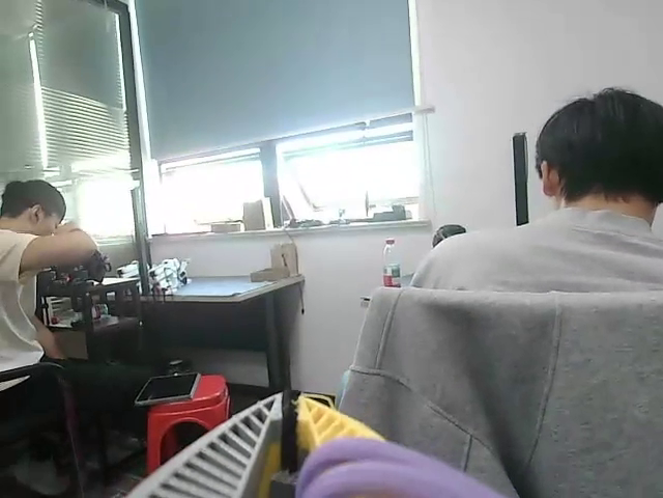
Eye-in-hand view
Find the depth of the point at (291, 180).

The camera sees the point at (291, 180) at a depth of 101.7 in.

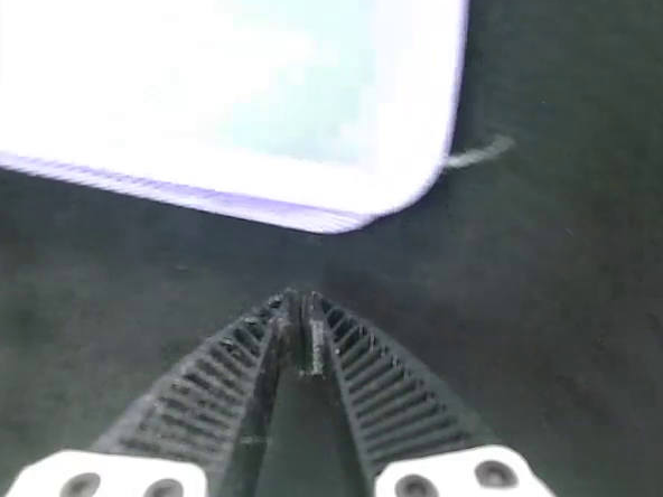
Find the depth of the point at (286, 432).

The camera sees the point at (286, 432) at a depth of 5.8 in.

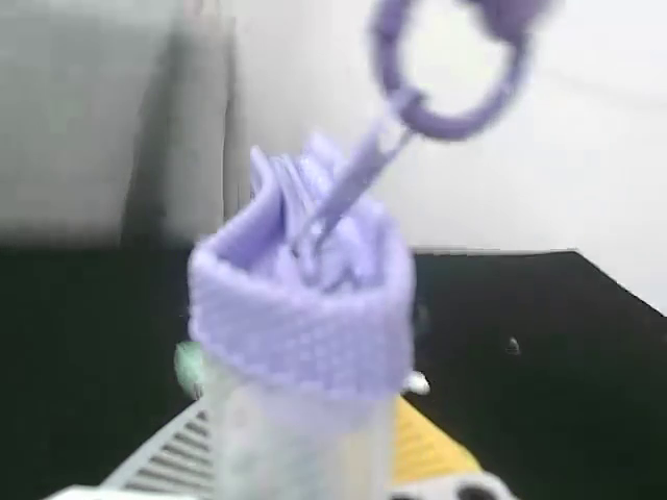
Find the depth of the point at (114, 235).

The camera sees the point at (114, 235) at a depth of 19.2 in.

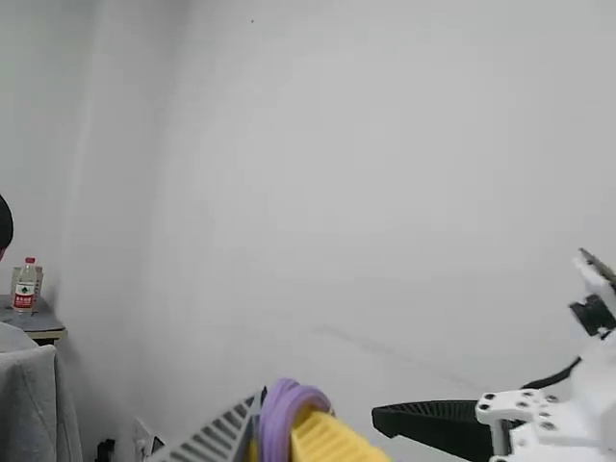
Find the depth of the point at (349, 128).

The camera sees the point at (349, 128) at a depth of 40.8 in.

